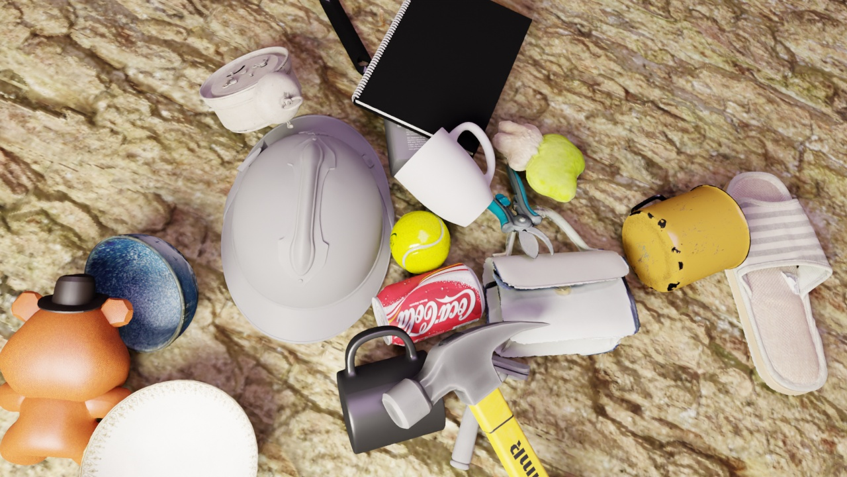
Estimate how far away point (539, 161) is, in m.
0.695
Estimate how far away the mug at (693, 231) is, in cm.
68.8
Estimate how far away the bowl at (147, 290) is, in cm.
58.4
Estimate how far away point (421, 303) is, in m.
0.594
